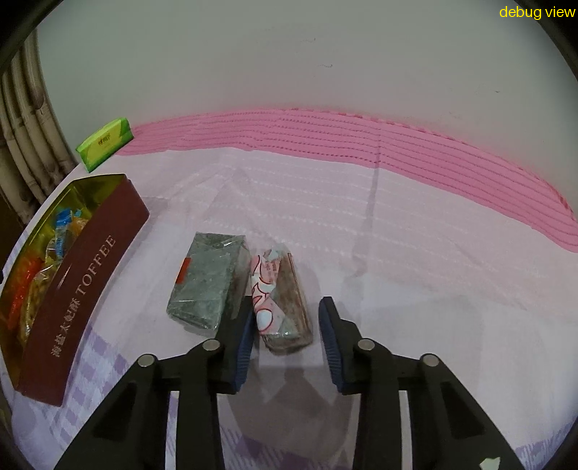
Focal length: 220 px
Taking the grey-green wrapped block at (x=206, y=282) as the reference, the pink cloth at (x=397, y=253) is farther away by 49 millimetres.
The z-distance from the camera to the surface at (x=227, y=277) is 112 millimetres.
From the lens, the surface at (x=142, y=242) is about 170 millimetres away.
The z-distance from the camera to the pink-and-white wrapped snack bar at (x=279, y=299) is 109 millimetres.
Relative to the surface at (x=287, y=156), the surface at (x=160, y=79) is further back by 83 millimetres.
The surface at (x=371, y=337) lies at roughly 126 millimetres from the camera.
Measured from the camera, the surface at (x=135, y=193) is 174 millimetres away.
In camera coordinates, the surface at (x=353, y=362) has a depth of 70 millimetres.
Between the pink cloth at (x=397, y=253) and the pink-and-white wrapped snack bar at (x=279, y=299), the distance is 107 millimetres.
